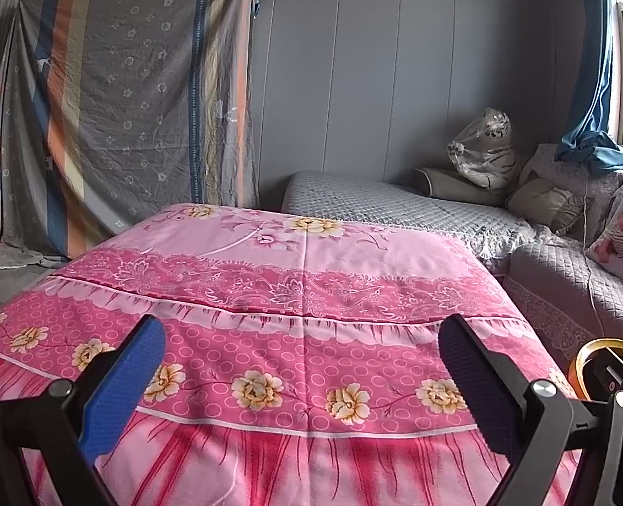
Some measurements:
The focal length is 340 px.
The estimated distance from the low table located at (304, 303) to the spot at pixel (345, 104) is 1.79 metres.
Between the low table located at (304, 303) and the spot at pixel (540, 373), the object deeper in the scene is the low table located at (304, 303).
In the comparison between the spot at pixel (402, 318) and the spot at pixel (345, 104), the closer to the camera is the spot at pixel (402, 318).
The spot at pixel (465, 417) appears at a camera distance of 0.26 metres.
